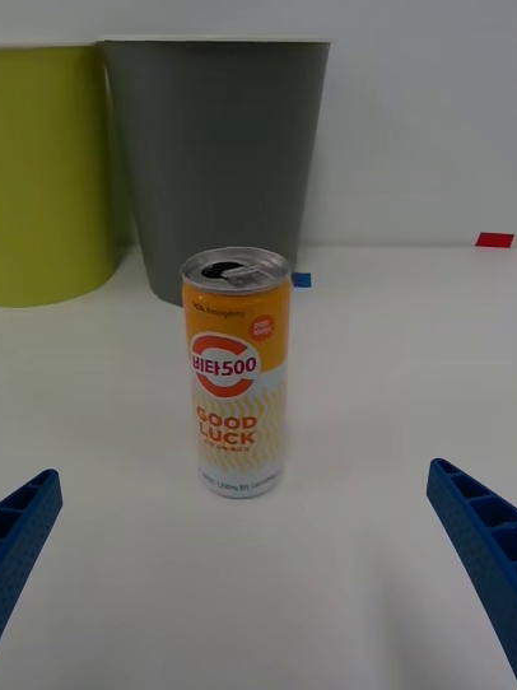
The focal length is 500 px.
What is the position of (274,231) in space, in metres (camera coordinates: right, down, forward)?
(0.014, -0.105, 0.460)

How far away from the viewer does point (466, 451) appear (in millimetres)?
322

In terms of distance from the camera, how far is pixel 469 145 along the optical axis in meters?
0.569

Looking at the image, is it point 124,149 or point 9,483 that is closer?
point 9,483

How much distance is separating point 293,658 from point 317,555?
0.173 feet

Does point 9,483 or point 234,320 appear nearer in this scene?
point 234,320

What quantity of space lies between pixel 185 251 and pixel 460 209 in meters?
0.357

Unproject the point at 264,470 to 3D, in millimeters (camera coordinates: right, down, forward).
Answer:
(3, 69, 277)

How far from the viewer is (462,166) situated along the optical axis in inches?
22.89

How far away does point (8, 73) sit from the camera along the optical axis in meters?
0.372

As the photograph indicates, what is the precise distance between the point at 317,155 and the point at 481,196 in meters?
0.204

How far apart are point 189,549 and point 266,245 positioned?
290mm

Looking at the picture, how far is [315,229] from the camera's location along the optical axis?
627 mm

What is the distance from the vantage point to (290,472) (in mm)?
305

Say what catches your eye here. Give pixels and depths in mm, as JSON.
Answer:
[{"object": "can", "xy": [234, 372], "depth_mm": 237}, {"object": "gray bin", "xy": [214, 162], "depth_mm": 401}]

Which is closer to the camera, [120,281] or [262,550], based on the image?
[262,550]

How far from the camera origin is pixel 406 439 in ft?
1.085

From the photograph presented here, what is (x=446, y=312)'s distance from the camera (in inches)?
19.09
